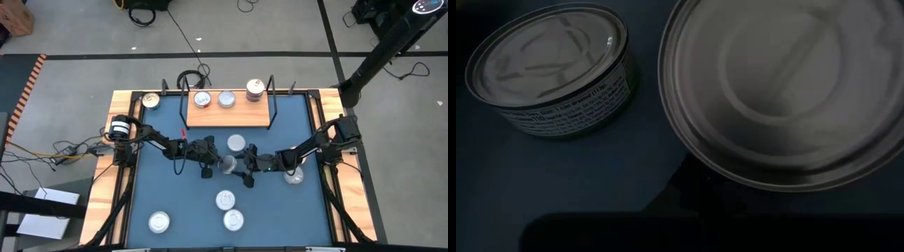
Aligning the TCP with the tilted lid near (x=777, y=91) requires a shift to the right.
